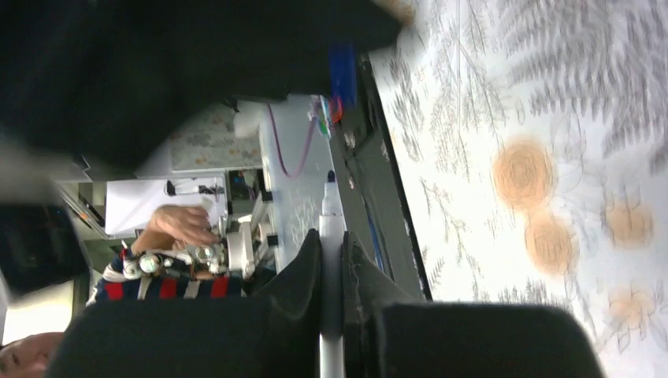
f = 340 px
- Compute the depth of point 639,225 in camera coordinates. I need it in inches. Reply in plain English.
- Point 639,225 lies at roughly 5.7 inches from the camera.
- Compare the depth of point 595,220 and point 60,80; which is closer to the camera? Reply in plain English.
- Between point 60,80 and point 595,220, the nearer to the camera turns out to be point 60,80.
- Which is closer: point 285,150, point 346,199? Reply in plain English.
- Comparing point 285,150 and point 346,199, the smaller distance from the camera belongs to point 346,199.
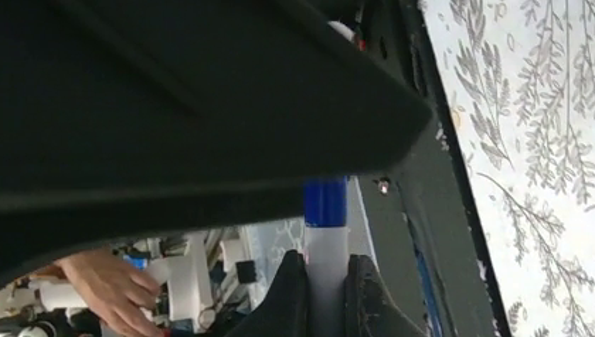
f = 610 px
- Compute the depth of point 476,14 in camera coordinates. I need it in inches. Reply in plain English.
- Point 476,14 lies at roughly 11.8 inches from the camera.
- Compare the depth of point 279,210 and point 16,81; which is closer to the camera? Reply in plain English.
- Between point 16,81 and point 279,210, the nearer to the camera turns out to be point 16,81.
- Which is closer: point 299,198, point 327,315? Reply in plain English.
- Comparing point 299,198 and point 327,315, the smaller distance from the camera belongs to point 327,315.
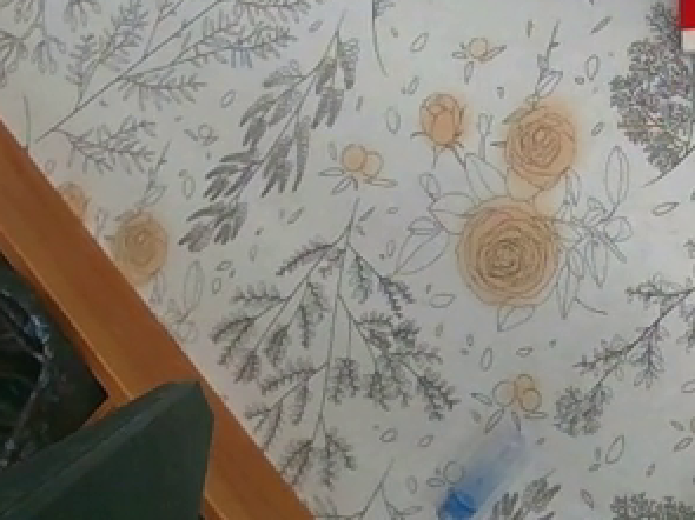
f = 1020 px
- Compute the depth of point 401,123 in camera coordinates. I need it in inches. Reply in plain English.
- Point 401,123 lies at roughly 15.2 inches from the camera.
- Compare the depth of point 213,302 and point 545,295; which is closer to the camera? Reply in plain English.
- Between point 545,295 and point 213,302, the nearer to the camera turns out to be point 545,295.
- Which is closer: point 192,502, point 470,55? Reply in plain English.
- Comparing point 192,502 and point 470,55, the smaller distance from the camera belongs to point 192,502.
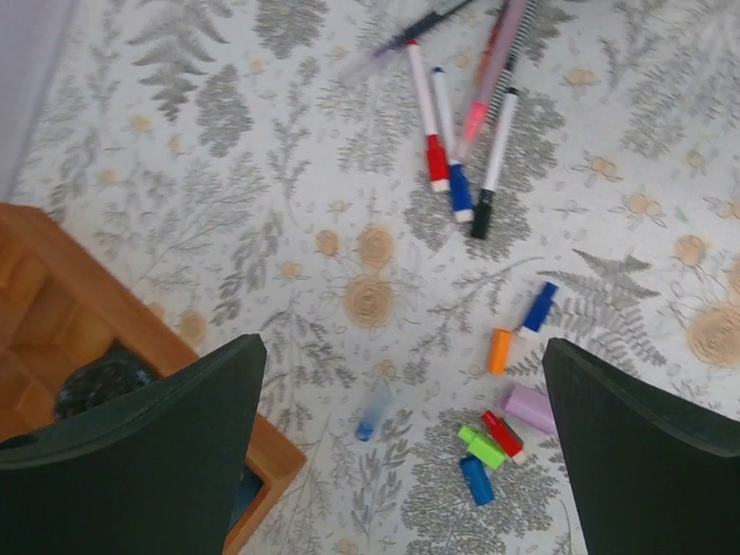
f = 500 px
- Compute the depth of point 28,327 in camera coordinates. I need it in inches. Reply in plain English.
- Point 28,327 lies at roughly 17.5 inches from the camera.
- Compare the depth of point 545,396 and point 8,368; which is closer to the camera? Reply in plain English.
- Between point 8,368 and point 545,396, the nearer to the camera turns out to be point 545,396.
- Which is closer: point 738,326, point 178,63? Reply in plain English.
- Comparing point 738,326 and point 178,63, the smaller distance from the camera belongs to point 738,326.
